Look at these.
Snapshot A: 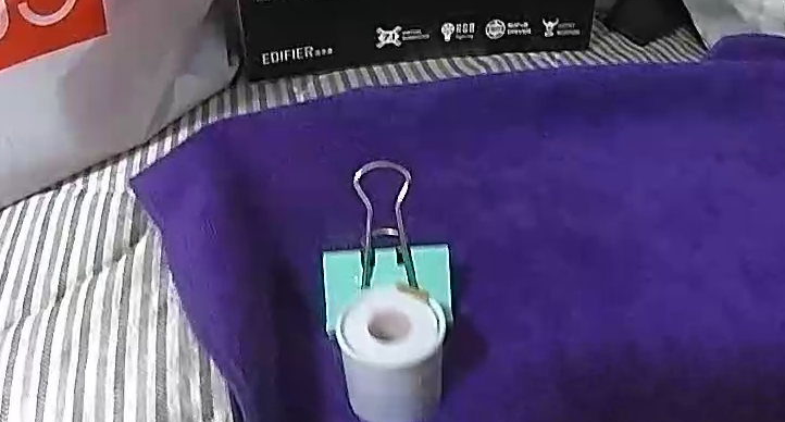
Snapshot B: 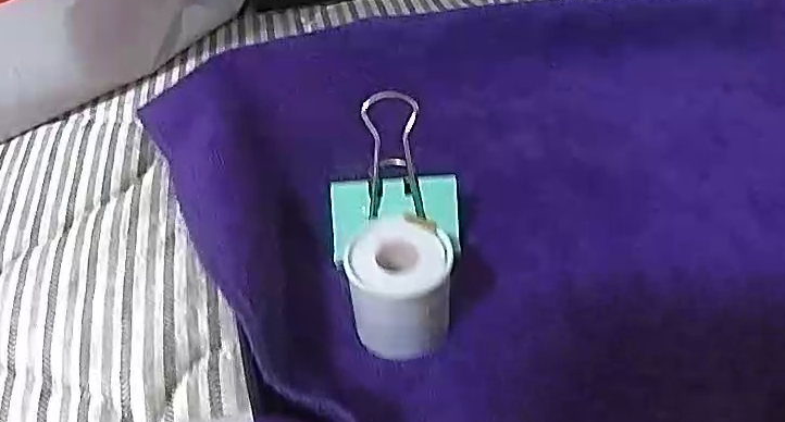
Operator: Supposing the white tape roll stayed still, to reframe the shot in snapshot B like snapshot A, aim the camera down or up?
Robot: up
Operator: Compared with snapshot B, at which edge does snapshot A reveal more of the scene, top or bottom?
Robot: top
